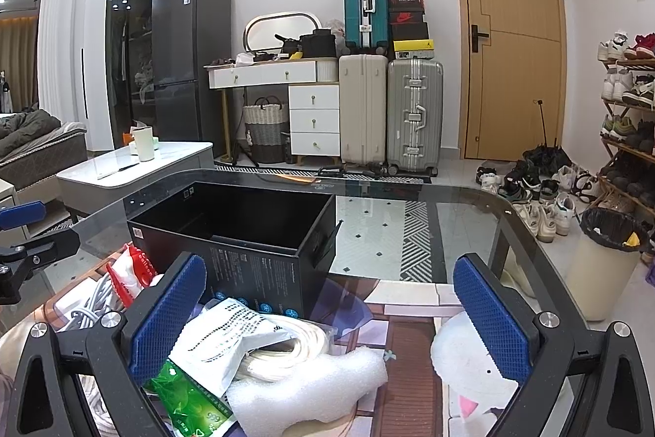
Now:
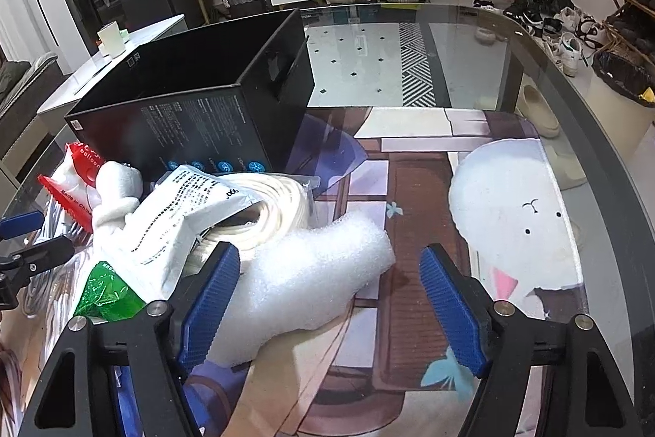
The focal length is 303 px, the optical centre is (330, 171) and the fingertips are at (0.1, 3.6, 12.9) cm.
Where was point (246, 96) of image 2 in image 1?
[300, 265]
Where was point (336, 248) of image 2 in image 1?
[349, 366]
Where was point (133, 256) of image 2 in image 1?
[192, 354]
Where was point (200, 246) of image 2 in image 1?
[247, 360]
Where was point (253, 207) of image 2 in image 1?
[290, 341]
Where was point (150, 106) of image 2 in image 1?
[220, 249]
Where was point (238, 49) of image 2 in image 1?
[285, 217]
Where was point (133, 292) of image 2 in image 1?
[185, 379]
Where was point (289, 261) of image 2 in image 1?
[314, 371]
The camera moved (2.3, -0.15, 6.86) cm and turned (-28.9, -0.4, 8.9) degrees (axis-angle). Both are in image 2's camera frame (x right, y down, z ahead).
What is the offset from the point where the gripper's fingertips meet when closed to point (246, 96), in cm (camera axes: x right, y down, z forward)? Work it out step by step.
In image 1: (300, 265)
Lens distortion: small
Without the rotation = (300, 265) rotated by (28.9, 0.4, -8.9) degrees = (306, 112)
Parallax in x = 306 - 246 = 60 px
Pixels from centre = 306 - 330 = -24 px
Depth = (focal length * move right - pixels from centre * move ahead) / parallax = (303 * 2.3 - (-24) * 6.86) / 60 = (696.9 - (-164.64)) / 60 = 861.54 / 60 = 14.4 cm
Right of the camera: about -4.2 cm
Down from the camera: about -3.7 cm
From the fingertips = (right, down, depth) - fingertips = (-4.2, -3.7, 14.4) - (0.1, 3.6, 12.9) = (-4.3, -7.3, 1.5) cm
If I closed now, would that point be between the fingertips? no
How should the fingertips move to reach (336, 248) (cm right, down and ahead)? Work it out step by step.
In image 1: (349, 366)
Lens distortion: too large to triangulate
Depth: about 11.2 cm
Right of the camera = (x - centre x) * depth / focal length = (336 - 330) * 11.2 / 303 = 0.2 cm
Down from the camera = (y - centre y) * depth / focal length = (248 - 171) * 11.2 / 303 = 2.8 cm
From the fingertips = (right, down, depth) - fingertips = (0.2, 2.8, 11.2) - (0.1, 3.6, 12.9) = (0.1, -0.8, -1.7) cm
If I closed now, would that point be between the fingertips? maybe
